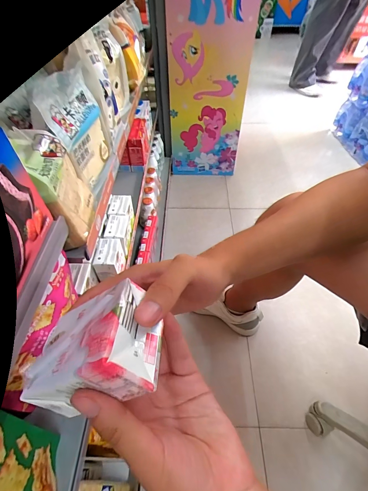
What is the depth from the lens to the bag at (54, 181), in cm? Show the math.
Opposite edges: (23, 129), (84, 245)
Real size across the view ~ 16.8 cm
Size in pixels = sqrt((84 - 23)**2 + (245 - 129)**2) = 131 px
Focal length ~ 260 px
Distance = focal length * real size / size in pixels = 260 * 16.8 / 131 = 33.3 cm
